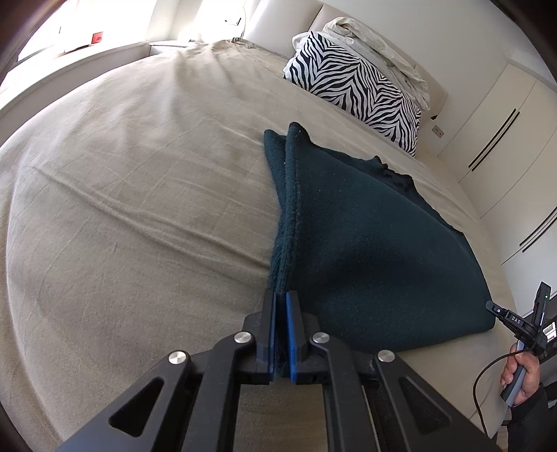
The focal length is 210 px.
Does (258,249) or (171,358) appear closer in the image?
(171,358)

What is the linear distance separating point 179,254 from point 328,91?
28.81 inches

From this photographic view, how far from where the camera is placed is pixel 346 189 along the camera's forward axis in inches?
8.37

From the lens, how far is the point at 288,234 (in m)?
0.145

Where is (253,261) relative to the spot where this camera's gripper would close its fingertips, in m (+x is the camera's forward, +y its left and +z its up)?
(0.007, 0.015, 0.021)

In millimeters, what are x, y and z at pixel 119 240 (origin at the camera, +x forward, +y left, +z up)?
(101, 94, 0)

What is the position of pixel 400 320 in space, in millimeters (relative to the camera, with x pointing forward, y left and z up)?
(156, -108, -70)

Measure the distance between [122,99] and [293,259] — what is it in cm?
29.0

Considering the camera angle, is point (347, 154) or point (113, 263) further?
point (347, 154)

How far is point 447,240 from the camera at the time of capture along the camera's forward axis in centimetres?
28.1

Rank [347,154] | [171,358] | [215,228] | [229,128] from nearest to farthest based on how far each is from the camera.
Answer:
1. [171,358]
2. [215,228]
3. [229,128]
4. [347,154]

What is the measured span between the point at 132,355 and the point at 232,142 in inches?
7.98

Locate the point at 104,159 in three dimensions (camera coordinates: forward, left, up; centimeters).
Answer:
(12.1, 14.2, 6.6)

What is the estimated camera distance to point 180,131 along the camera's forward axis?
176mm

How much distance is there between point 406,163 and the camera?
0.515 meters

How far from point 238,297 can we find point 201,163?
116mm

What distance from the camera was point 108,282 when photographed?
3.41 inches

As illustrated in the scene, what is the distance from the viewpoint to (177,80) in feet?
0.806

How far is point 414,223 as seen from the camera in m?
0.245

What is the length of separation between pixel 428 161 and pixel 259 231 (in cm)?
105.9

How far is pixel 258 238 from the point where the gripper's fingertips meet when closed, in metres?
0.042

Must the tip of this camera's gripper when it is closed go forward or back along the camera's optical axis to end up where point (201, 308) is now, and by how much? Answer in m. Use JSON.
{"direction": "back", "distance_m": 0.025}

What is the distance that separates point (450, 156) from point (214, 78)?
99.96 inches

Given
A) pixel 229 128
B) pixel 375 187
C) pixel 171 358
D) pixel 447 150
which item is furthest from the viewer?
pixel 447 150

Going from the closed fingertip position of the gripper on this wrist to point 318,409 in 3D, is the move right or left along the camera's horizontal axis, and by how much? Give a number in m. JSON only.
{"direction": "right", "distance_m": 0.025}

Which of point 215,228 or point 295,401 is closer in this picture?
point 295,401

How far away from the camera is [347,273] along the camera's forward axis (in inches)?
6.10
